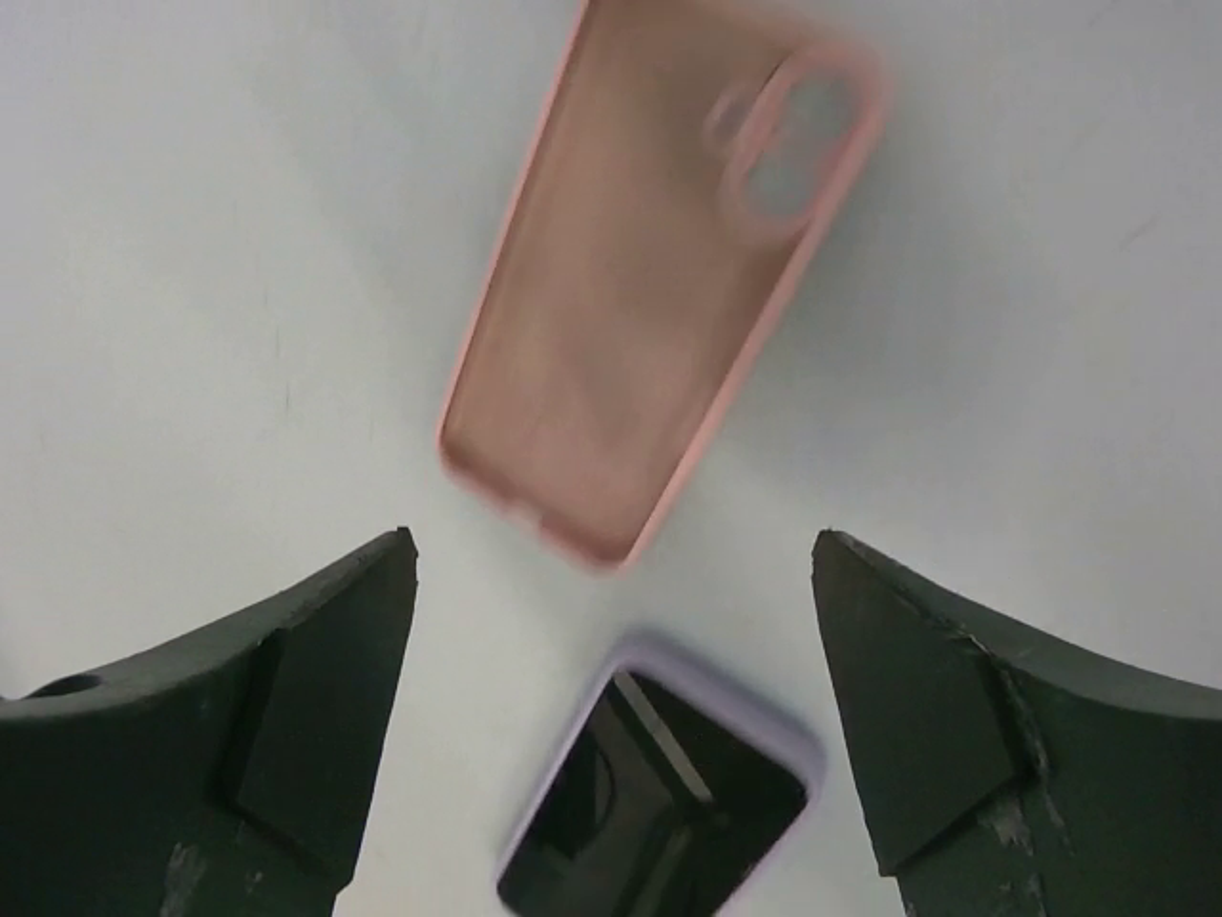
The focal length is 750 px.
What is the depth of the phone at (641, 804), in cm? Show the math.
Real size ≈ 7.3 cm
Edge pixels: (558, 759), (756, 866)
Apparent size = sqrt((756 - 558)^2 + (866 - 759)^2) = 225 px
Depth = focal length * real size / apparent size = 750 * 7.3 / 225 = 24.3 cm
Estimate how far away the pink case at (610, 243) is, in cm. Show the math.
Real size ≈ 7.7 cm
Edge pixels: (516, 193), (771, 329)
Apparent size = sqrt((771 - 516)^2 + (329 - 193)^2) = 289 px
Depth = focal length * real size / apparent size = 750 * 7.7 / 289 = 20.0 cm
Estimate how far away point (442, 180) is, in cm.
21.2
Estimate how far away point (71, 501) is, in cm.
34.1
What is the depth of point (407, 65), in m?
0.20
